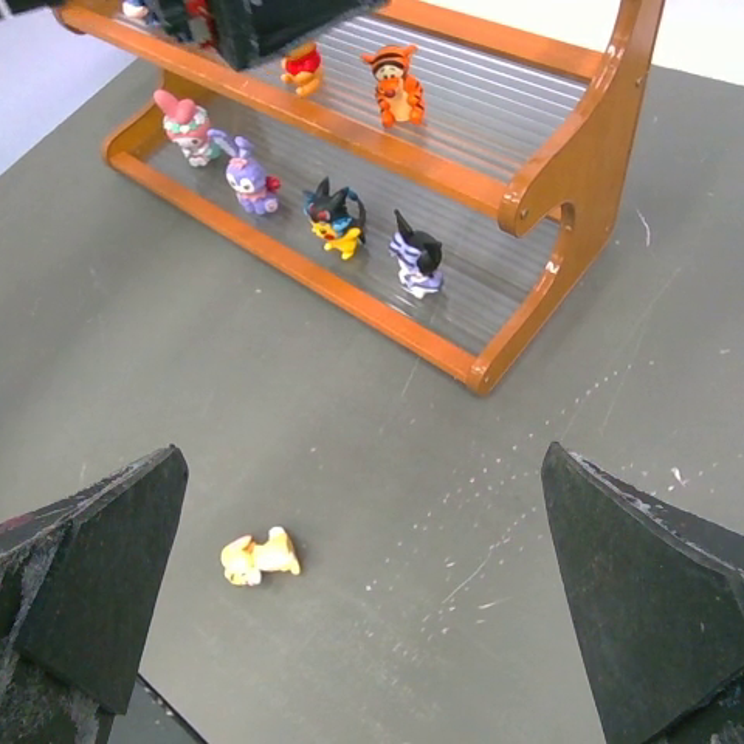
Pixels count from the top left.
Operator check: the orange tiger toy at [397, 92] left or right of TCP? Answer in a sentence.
Relative to the end effector, the orange tiger toy at [397, 92] falls on the right.
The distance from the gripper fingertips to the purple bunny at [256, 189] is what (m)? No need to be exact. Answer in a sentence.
The straight-line distance between the gripper tips and the purple bunny at [256, 189] is 0.45 m.
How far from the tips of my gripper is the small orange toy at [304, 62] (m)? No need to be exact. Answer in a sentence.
The separation between the fingertips and the small orange toy at [304, 62] measures 0.36 m.
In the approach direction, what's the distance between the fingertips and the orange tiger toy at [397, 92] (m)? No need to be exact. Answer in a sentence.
Along the gripper's pointing direction, the orange tiger toy at [397, 92] lies ahead of the fingertips by 0.30 m.
